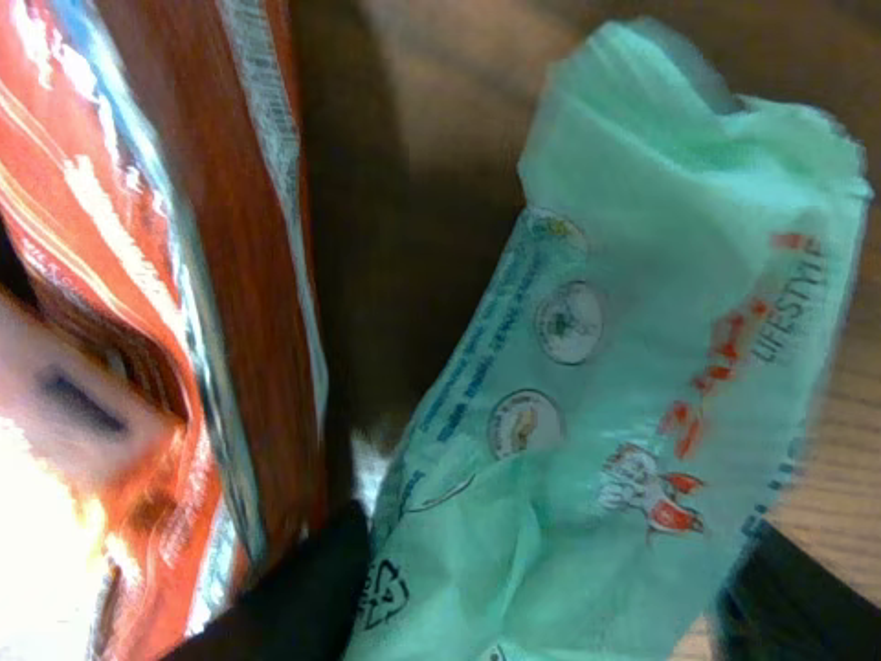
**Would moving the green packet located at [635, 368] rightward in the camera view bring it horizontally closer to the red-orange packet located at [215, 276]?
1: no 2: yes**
1

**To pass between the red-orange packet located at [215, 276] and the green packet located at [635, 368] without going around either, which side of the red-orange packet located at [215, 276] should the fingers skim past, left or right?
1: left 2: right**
2

